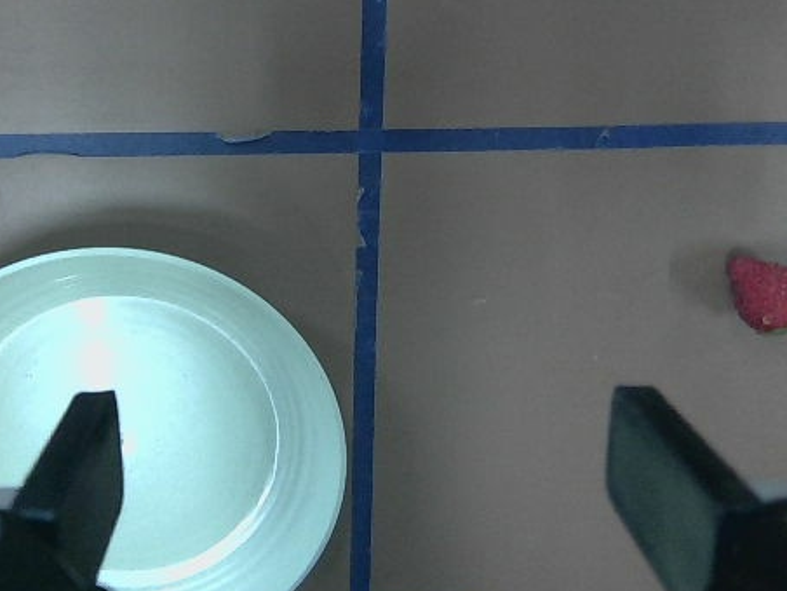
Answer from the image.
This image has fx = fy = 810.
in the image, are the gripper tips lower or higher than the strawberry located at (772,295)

Lower

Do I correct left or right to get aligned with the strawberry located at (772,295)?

right

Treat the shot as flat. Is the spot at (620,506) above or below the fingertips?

Below

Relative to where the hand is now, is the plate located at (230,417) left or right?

left

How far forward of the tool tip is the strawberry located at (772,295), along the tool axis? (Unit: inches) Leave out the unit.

7.3

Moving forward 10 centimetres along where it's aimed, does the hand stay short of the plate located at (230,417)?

Yes

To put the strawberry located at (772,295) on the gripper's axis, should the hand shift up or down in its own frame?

down

